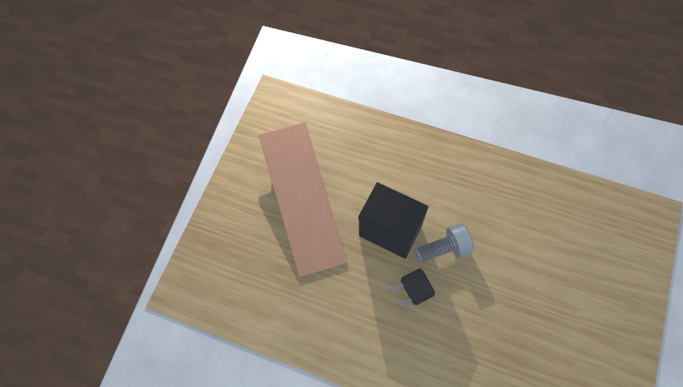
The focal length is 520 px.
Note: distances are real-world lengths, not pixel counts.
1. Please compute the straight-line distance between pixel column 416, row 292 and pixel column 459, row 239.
8cm.
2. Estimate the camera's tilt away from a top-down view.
22°.
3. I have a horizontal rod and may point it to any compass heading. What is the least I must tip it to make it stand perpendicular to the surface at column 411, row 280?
89°.
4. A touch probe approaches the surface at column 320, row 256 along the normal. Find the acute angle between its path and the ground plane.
76°.
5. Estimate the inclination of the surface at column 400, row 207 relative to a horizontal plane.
0°.
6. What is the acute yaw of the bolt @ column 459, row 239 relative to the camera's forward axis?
75°.
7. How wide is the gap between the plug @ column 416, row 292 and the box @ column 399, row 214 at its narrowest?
2cm.
